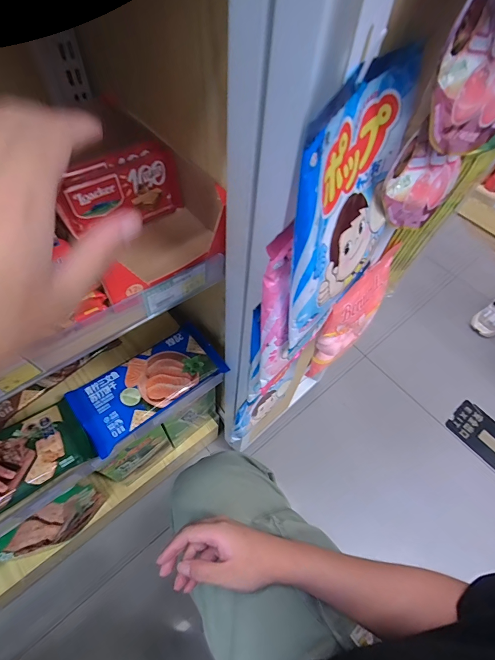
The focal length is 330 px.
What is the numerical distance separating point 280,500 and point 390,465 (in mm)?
672

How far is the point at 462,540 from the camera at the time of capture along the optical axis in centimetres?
99.3

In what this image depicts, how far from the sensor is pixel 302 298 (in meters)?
0.238

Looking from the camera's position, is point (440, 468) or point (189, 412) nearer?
point (189, 412)

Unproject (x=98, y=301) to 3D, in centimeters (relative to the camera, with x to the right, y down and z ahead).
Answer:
(-12.6, -2.4, 28.3)

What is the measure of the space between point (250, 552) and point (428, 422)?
32.33 inches

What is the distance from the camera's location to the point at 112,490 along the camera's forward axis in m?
0.747

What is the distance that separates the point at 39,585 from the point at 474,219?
2.075 m

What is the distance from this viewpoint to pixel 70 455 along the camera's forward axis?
17.37 inches

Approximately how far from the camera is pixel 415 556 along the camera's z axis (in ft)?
3.359

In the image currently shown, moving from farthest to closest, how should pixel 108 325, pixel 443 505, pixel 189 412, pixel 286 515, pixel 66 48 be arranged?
pixel 443 505, pixel 189 412, pixel 286 515, pixel 66 48, pixel 108 325

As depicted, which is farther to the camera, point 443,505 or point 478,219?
point 478,219

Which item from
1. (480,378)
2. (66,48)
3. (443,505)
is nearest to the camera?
(66,48)

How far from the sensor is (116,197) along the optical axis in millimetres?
335

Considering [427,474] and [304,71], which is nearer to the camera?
[304,71]

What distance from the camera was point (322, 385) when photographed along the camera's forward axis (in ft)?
3.516

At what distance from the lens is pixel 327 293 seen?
260mm

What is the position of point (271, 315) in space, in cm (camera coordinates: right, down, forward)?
(1.8, -1.1, 25.7)

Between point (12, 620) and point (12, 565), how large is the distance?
178 millimetres

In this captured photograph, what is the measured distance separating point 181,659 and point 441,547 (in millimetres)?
785

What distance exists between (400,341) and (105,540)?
119.4 cm

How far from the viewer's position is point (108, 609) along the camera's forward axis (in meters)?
0.778

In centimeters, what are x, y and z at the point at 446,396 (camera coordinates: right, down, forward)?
(77.6, 25.8, 130.8)
